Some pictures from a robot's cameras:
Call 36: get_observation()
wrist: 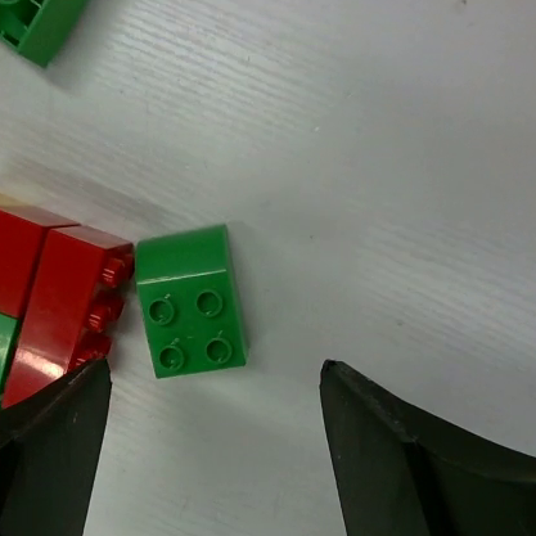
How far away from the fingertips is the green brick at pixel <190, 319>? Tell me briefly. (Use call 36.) Distance is 0.024 metres.
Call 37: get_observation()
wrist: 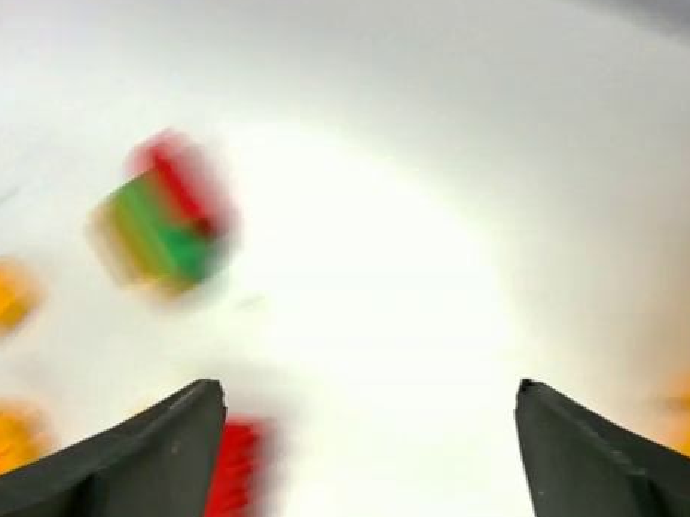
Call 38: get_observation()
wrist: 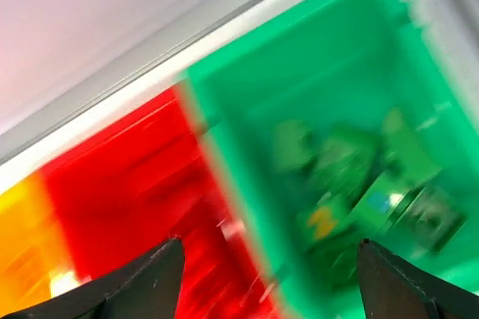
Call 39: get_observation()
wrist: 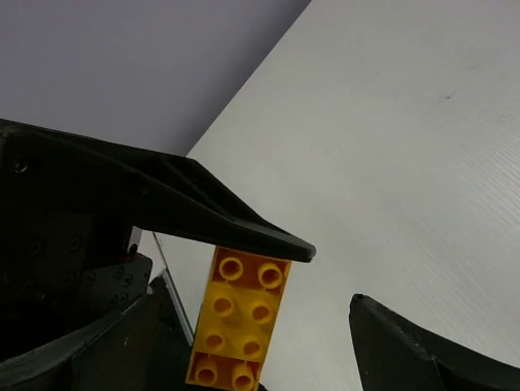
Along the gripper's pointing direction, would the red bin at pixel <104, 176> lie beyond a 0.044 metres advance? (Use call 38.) yes
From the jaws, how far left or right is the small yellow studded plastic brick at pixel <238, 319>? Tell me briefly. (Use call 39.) Around 0.006 metres left.
